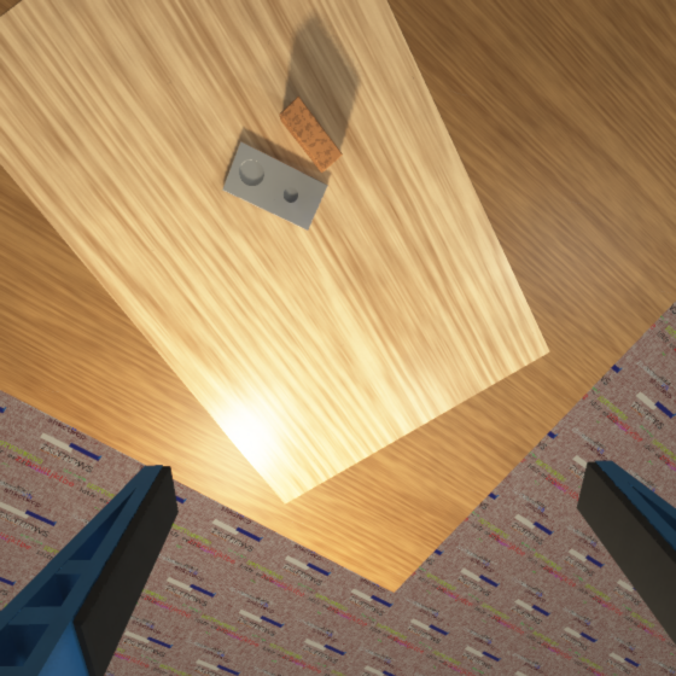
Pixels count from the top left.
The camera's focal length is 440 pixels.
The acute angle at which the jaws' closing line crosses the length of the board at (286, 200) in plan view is 26 degrees.
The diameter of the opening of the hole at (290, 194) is 0.5 inches.
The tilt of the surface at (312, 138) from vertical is 90 degrees.
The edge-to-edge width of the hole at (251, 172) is 0.8 inches.
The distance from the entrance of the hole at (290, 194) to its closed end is 0.2 inches.
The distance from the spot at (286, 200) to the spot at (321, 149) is 2.4 inches.
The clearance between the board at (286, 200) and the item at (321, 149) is 0.3 inches.
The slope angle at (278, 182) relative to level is 1 degree.
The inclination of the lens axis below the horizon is 70 degrees.
